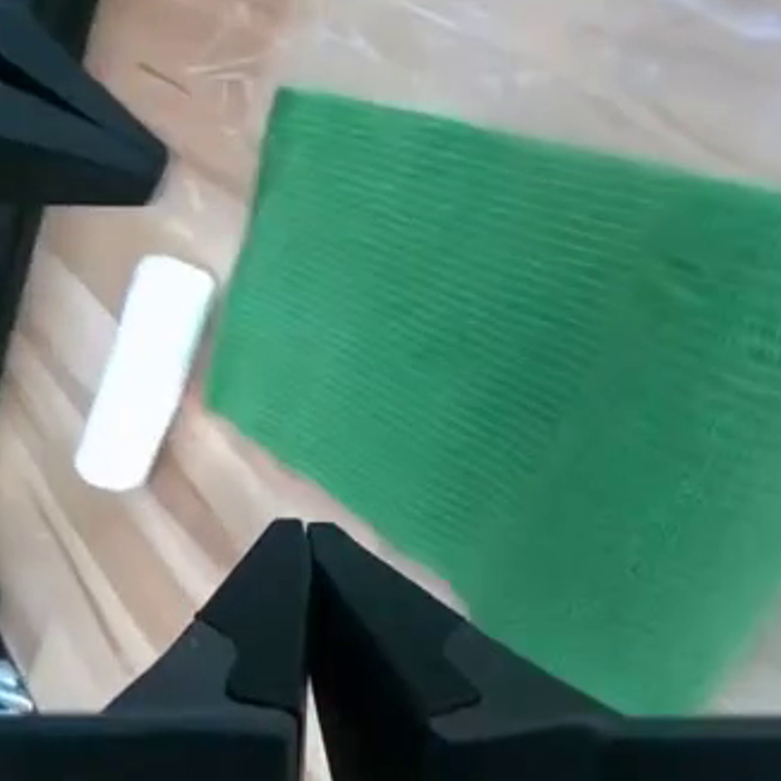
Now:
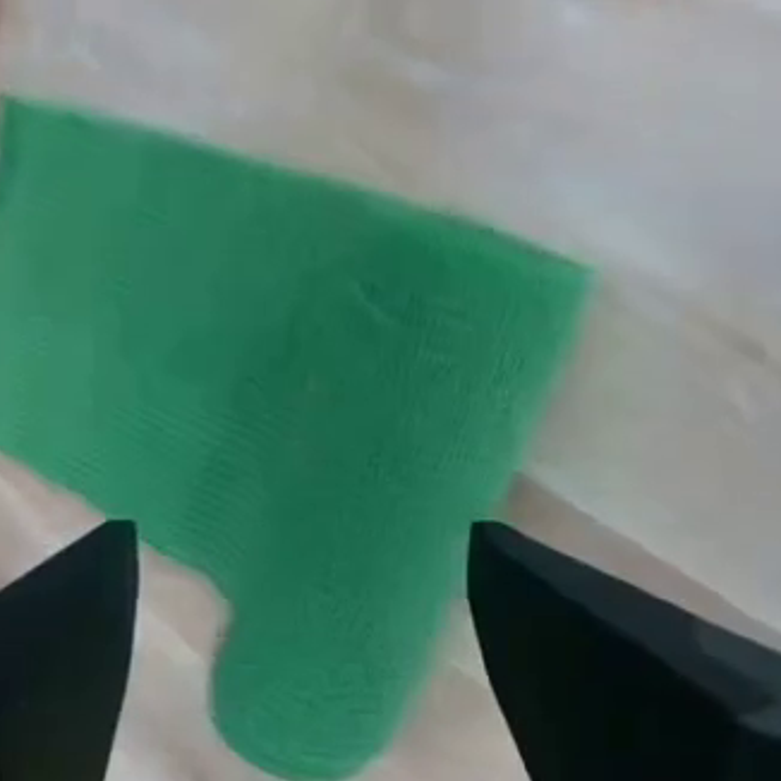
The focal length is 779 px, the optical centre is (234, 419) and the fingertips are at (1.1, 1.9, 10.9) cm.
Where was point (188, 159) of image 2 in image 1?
[469, 141]
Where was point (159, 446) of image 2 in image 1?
[403, 437]
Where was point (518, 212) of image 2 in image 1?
out of view
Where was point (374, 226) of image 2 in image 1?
[687, 201]
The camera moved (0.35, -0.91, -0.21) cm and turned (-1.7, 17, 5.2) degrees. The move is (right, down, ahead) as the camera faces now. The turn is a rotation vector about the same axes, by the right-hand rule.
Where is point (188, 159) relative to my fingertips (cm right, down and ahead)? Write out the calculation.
Same point in image 1: (469, 141)
Lens distortion: small
With the camera's turn undone = (469, 141) rotated by (1.7, -17, -5.2) degrees = (206, 116)
Parallax in y = 116 - 159 = -43 px
Pixels from centre = 116 - 419 = -303 px
Depth = (focal length * move down - pixels from centre * move ahead) / parallax = (779 * (-0.91) - (-303) * (-0.21)) / (-43) = (-708.89 - 63.63) / (-43) = -772.52 / (-43) = 18.0 cm
Right of the camera = (x - centre x) * depth / focal length = (188 - 234) * 18.0 / 779 = -1.1 cm
Down from the camera = (y - centre y) * depth / focal length = (159 - 419) * 18.0 / 779 = -6.0 cm
Offset = (right, down, depth) - fingertips = (-1.1, -6.0, 18.0) - (1.1, 1.9, 10.9) = (-2.2, -7.9, 7.1) cm
If I closed now, would that point be between the fingertips? no
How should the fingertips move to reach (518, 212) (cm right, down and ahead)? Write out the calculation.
Same point in image 1: out of view, so can't triangulate
Depth ~ 15.1 cm
Right of the camera = (x - centre x) * depth / focal length = (518 - 234) * 15.1 / 779 = 5.5 cm
Down from the camera = (y - centre y) * depth / focal length = (212 - 419) * 15.1 / 779 = -4.0 cm
Offset = (right, down, depth) - fingertips = (5.5, -4.0, 15.1) - (1.1, 1.9, 10.9) = (4.4, -5.9, 4.2) cm
If I closed now, would that point be between the fingertips? no
